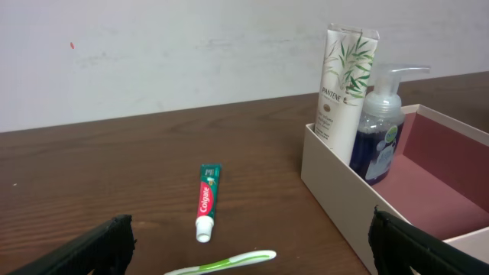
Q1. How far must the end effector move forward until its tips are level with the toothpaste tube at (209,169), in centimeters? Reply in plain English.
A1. The forward distance from the fingertips along the gripper's pointing direction to the toothpaste tube at (209,169) is 25.4 centimeters.

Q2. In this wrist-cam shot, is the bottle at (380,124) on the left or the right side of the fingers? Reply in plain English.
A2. From the hand's current position, the bottle at (380,124) is to the right.

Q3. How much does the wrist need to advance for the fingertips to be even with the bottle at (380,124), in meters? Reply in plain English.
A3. In the gripper's forward direction, the gap from the tips to the bottle at (380,124) measures 0.206 meters.

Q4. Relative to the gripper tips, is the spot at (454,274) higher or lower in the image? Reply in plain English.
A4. The spot at (454,274) is lower in the image.

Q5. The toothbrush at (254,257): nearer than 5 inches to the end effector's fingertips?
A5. No

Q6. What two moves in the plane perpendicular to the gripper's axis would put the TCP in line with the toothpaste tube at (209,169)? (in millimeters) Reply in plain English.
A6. To center the toothpaste tube at (209,169) on the tool axis, the gripper moves 57 millimeters to the left and 140 millimeters down.

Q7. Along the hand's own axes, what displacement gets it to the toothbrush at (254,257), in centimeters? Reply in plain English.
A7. In the gripper frame, the offset from the fingertips to the toothbrush at (254,257) is 0.8 centimeters to the right, 15.4 centimeters down and 10.7 centimeters forward.

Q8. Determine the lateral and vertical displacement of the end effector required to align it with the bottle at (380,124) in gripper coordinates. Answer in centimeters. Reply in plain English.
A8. The sideways and vertical offset from the gripper's axis to the bottle at (380,124) is 16.3 centimeters to the right and 4.5 centimeters down.

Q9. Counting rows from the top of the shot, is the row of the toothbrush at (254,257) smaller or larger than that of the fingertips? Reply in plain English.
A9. The row number is larger for the toothbrush at (254,257).

